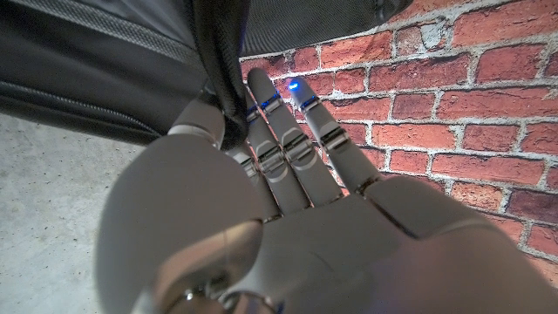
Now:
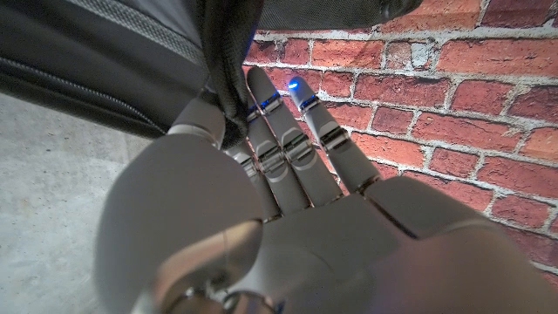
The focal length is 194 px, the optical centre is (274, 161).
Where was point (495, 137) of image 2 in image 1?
[535, 102]
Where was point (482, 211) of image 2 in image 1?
[535, 184]
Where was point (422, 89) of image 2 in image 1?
[440, 68]
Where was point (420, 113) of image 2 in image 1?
[443, 93]
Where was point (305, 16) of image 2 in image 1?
[308, 33]
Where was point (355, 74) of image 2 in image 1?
[366, 68]
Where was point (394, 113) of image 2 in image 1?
[414, 98]
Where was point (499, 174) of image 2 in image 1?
[547, 141]
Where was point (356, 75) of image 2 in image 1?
[368, 69]
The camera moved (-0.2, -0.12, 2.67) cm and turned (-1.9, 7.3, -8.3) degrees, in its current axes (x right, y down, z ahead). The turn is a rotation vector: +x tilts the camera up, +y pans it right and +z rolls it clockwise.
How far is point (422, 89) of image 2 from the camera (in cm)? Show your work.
Same point in image 1: (440, 68)
Lens distortion: small, but non-square pixels can throw off triangulation
Depth ≈ 44.4 cm
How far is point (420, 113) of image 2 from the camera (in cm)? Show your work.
Same point in image 1: (443, 93)
Lens distortion: small
With the camera's turn undone = (443, 93) rotated by (1.9, -7.3, 8.3) degrees = (412, 114)
Parallax in x = 412 - 420 = -8 px, too small to triangulate
Depth ≈ 45.8 cm
